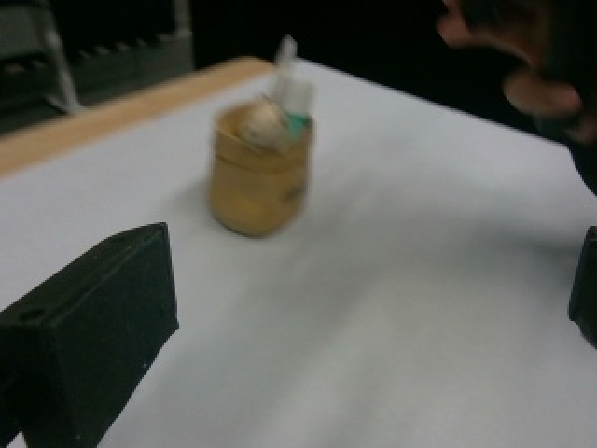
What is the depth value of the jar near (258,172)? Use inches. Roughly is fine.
11 inches
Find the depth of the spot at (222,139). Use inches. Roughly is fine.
11 inches
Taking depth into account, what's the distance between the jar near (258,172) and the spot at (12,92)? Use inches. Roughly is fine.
79 inches
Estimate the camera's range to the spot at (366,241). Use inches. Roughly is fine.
13 inches
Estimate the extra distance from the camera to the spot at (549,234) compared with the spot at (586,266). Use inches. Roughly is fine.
11 inches
